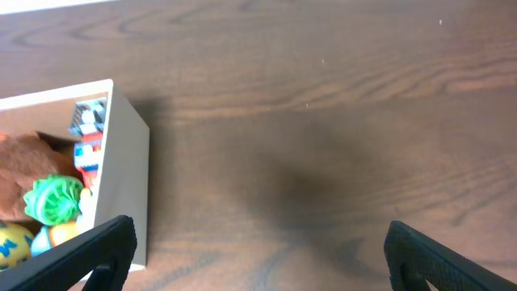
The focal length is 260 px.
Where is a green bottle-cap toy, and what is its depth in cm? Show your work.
Pixel: (51, 199)
Endpoints: (47, 225), (56, 175)
Apparent size = √((56 − 47)² + (225 − 175)²) = 51 px
Actual size ≈ 5.0 cm
Depth = focal length × actual size / apparent size = 260 × 5.0 / 51 = 25.5 cm
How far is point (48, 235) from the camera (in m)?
0.26
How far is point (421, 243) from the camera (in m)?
0.07
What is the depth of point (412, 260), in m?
0.08
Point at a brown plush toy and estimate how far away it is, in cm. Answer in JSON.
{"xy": [31, 161], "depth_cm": 27.1}
